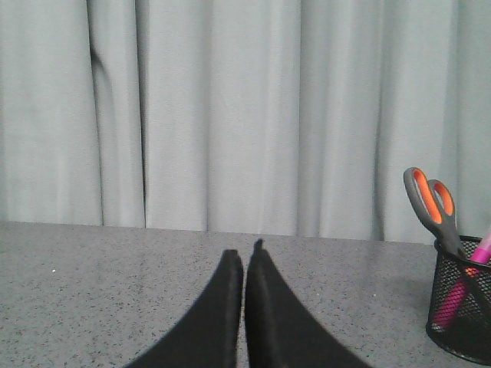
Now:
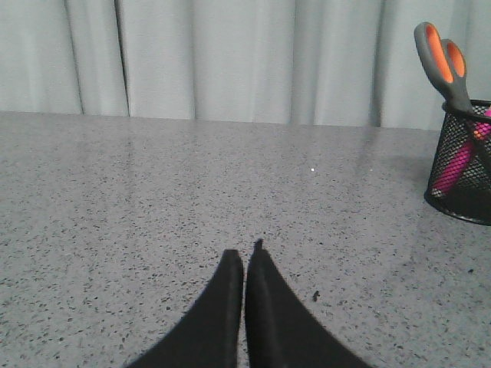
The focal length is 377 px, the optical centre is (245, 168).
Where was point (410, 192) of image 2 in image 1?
[412, 323]
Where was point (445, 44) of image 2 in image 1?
[432, 185]
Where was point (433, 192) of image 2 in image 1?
[433, 326]
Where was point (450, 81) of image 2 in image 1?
[439, 222]
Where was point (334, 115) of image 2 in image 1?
[339, 228]
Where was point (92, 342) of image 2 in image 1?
out of view
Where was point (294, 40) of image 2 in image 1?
[298, 161]
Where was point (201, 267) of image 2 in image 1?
out of view
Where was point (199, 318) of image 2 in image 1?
on the gripper
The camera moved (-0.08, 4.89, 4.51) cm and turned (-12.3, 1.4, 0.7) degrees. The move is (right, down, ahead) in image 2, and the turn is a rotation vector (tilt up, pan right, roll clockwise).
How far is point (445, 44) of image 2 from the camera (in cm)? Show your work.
Match in image 1: (432, 185)
Lens distortion: small
With the camera's turn undone = (432, 185) rotated by (12.3, -1.4, -0.7) degrees = (423, 101)
Shift in y = 101 - 44 = 57 px
Pixels from centre = 101 - 168 = -67 px
Depth = (focal length × move down - pixels from centre × move ahead) / shift = (377 × 4.89 - (-67) × 4.51) / 57 = (1843.53 - (-302.17)) / 57 = 2145.7 / 57 = 37.6 cm
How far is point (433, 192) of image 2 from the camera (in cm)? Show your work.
Match in image 1: (433, 326)
Lens distortion: small
With the camera's turn undone = (433, 326) rotated by (12.3, -1.4, -0.7) degrees = (412, 234)
Shift in y = 234 - 192 = 42 px
Pixels from centre = 234 - 168 = 66 px
Depth = (focal length × move down - pixels from centre × move ahead) / shift = (377 × 4.89 - 66 × 4.51) / 42 = (1843.53 - 297.66) / 42 = 1545.87 / 42 = 36.8 cm
